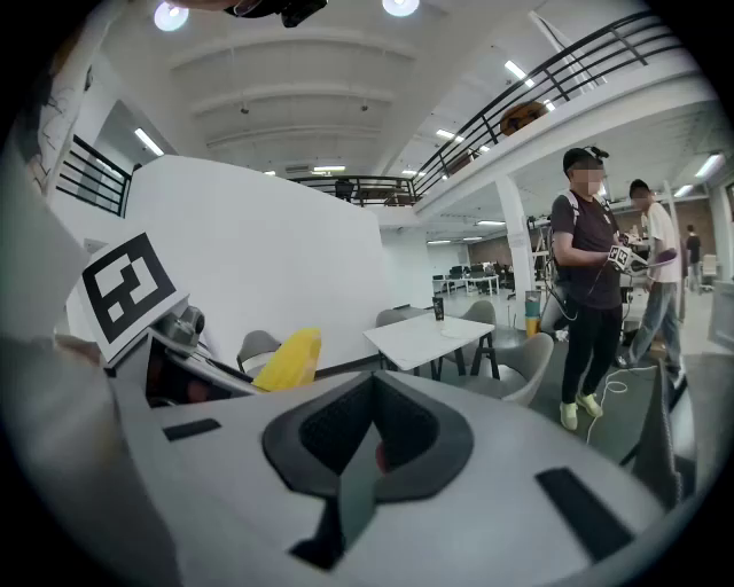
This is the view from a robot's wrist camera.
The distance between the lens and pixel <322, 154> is 16 ft.
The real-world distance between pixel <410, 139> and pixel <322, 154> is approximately 10 ft.
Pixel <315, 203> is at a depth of 6 ft.
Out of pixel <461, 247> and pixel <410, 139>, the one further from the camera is pixel <461, 247>.
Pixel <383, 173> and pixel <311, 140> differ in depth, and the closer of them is pixel <311, 140>.
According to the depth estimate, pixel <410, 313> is 15 ft from the camera.
